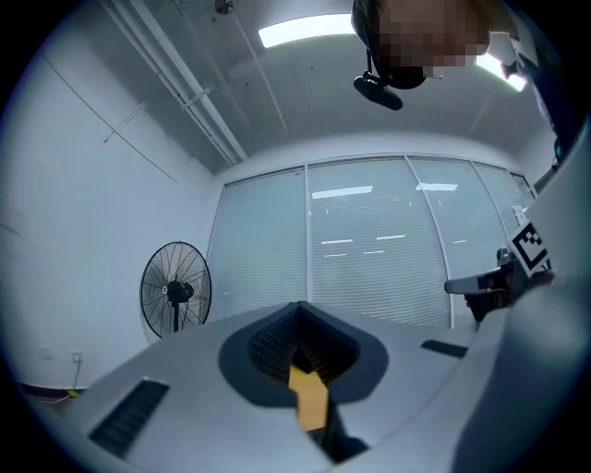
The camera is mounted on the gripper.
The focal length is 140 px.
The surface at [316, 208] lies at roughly 1.11 m from the camera.
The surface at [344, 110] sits 1.30 m from the camera.
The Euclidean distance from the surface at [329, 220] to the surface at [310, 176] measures 0.46 m.
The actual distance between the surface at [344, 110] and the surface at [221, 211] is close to 1.88 m.
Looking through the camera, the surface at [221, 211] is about 1.36 m away.
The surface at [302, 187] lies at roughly 1.19 m from the camera.
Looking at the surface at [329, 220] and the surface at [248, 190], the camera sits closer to the surface at [329, 220].
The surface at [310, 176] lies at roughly 1.20 m from the camera.
